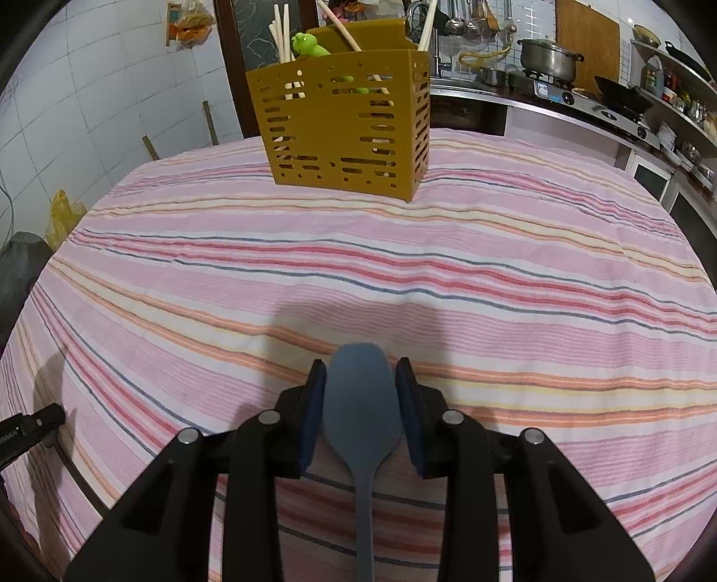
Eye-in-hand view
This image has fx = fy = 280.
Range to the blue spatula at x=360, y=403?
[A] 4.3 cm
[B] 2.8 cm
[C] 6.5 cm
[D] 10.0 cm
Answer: D
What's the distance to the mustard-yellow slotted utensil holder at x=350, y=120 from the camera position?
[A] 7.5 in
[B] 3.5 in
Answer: A
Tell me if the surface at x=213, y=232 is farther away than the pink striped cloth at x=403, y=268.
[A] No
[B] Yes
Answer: B
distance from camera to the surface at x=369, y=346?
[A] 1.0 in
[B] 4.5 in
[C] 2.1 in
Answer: B
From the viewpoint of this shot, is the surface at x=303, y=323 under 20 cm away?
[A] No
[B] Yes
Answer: B
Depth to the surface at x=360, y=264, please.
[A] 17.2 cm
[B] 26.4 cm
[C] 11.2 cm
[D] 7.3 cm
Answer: A
